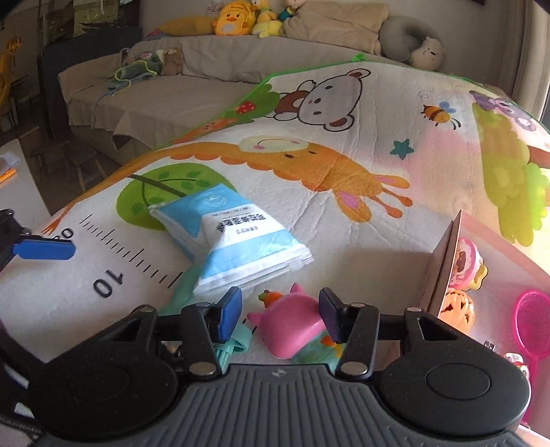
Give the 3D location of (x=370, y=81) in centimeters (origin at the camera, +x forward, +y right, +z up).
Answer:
(50.0, 21.5, 35.2)

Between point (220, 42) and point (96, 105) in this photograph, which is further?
point (220, 42)

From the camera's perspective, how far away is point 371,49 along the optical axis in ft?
2.779

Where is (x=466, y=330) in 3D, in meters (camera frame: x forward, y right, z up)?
(0.167, 0.164, -0.086)

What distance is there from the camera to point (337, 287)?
21.8 centimetres

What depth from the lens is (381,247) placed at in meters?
0.263

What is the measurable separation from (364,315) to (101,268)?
0.225 metres

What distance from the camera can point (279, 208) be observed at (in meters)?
0.290

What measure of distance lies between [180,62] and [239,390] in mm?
1774

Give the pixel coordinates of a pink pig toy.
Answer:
(293, 327)

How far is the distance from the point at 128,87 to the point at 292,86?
1.006 meters

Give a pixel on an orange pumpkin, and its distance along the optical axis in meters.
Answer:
[458, 306], 0.173 meters

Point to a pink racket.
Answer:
(533, 320)

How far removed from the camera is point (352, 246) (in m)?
0.260

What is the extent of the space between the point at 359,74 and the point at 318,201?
1.463ft

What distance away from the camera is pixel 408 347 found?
0.065m

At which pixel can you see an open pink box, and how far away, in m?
[444,272], 0.162 m

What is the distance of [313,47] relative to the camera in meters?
0.932

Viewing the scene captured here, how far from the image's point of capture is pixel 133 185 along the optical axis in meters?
0.295

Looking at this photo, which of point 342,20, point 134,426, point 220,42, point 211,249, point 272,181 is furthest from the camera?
point 220,42

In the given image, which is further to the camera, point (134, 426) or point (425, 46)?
point (425, 46)
